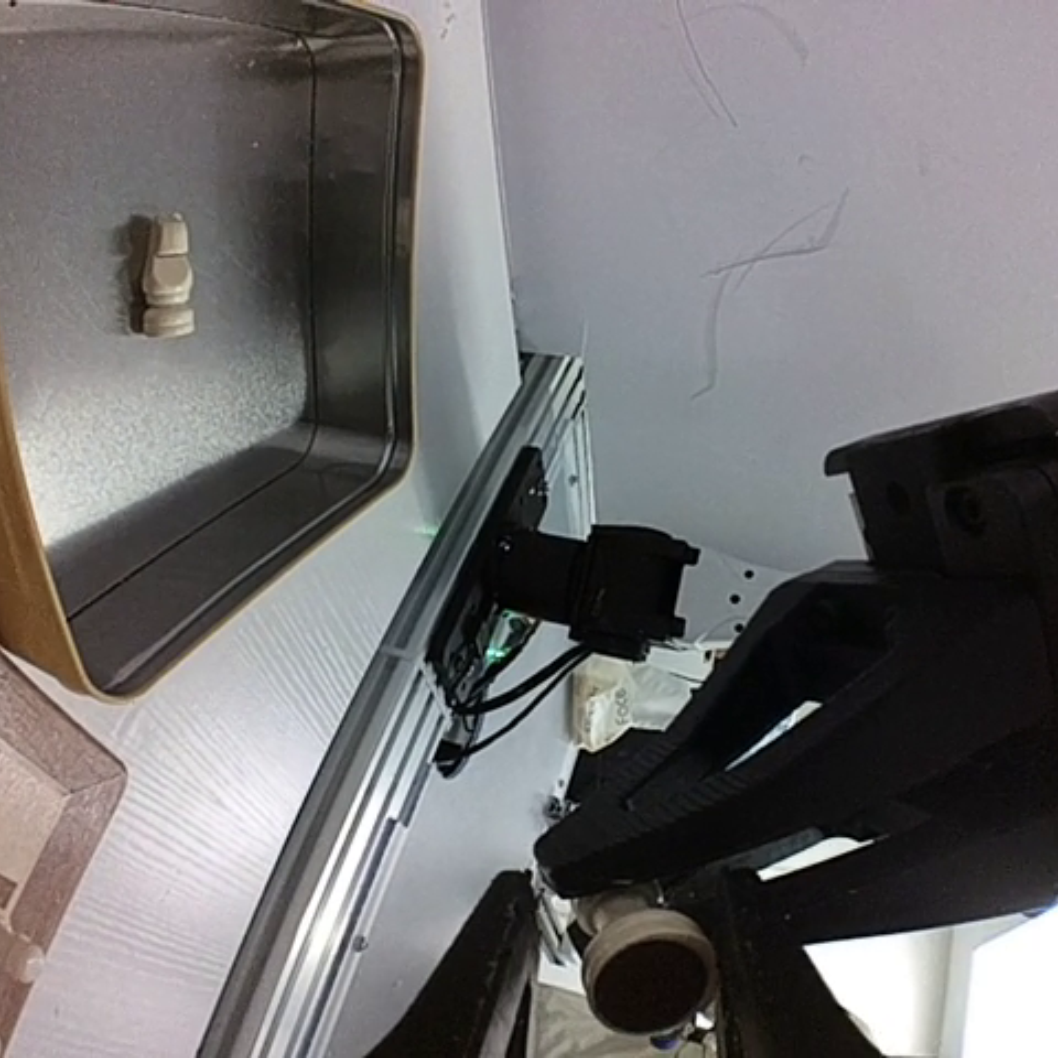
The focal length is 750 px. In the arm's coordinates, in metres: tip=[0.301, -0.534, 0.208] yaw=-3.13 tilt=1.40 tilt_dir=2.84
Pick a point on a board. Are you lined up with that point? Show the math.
Board: pixel (31, 783)
Spot straight below the gripper: (629, 904)
Gap right in the image ≈ 0.000 m
Gap up in the image ≈ -0.057 m (measured parallel to the ground, though from here the point appears above the landing spot)
Image right, in the arm's axes = (cos(yaw), sin(yaw)) = (cos(-3.13), sin(-3.13)) = (-1.000, -0.012)
Image up, in the arm's axes = (-sin(yaw), cos(yaw)) = (0.012, -1.000)
Move = gap right × image right + gap up × image up = 0.000 × (-1.000, -0.012) + (-0.057) × (0.012, -1.000) = (-0.001, 0.057) m
Goal = tip + move = (0.301, -0.534) + (-0.001, 0.057) = (0.300, -0.477) m
Length of the move = √((-0.001)² + 0.057²) = 0.057 m
Lined up (within 0.02 m)? 0.057 ≥ 0.02, so no
